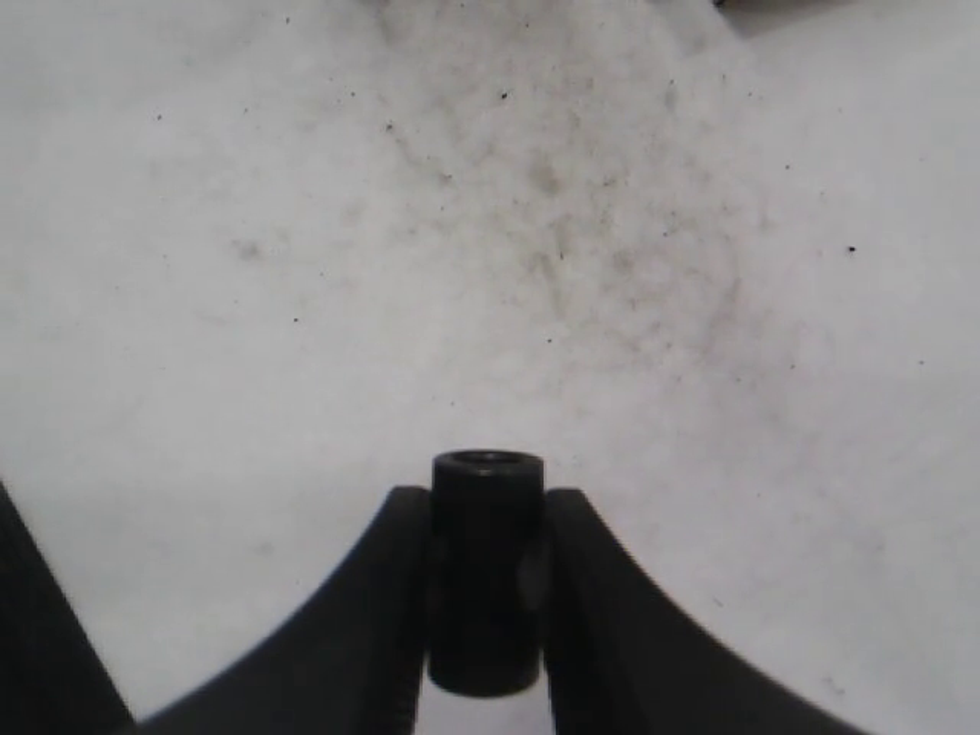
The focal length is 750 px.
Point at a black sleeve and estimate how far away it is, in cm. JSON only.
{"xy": [486, 576], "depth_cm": 10.6}
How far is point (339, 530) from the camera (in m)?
0.304
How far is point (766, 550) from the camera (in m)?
0.335
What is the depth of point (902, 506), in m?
0.350
